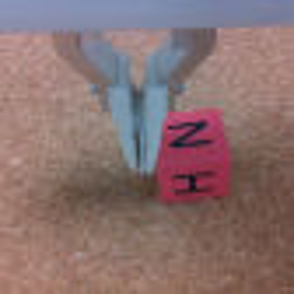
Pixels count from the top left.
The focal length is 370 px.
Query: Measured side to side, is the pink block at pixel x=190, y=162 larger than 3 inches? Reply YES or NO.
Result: NO
